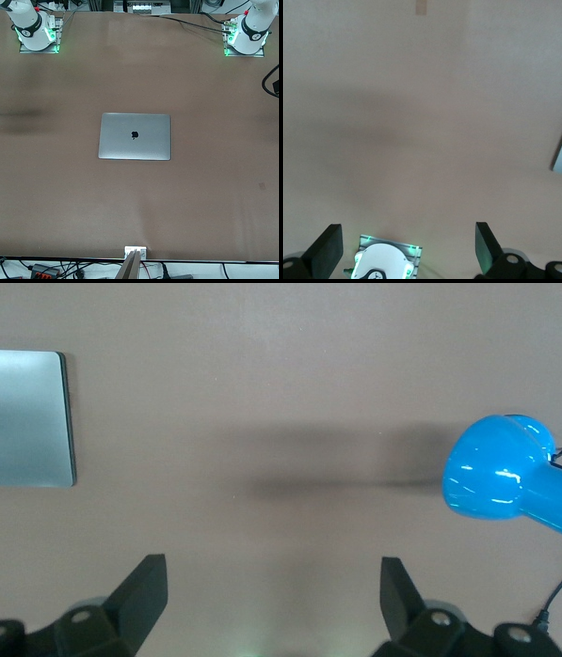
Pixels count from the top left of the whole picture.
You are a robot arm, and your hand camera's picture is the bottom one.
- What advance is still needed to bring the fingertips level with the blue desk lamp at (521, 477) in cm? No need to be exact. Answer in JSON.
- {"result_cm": 16}
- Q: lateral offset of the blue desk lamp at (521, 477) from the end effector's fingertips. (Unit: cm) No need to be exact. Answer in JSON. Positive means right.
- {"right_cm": 21}
